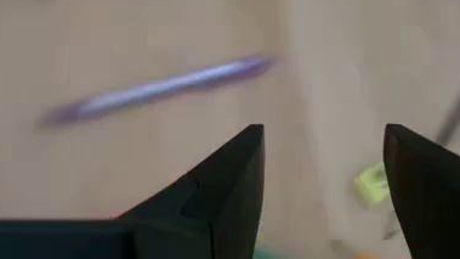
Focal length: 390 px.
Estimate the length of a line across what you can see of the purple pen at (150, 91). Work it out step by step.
True size ≈ 13.9 cm
Opposite edges: (41, 119), (271, 61)
Apparent size = sqrt((271 - 41)^2 + (119 - 61)^2) = 237 px
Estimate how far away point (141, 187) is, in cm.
21.4
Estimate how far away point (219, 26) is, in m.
0.27
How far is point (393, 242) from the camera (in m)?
0.23
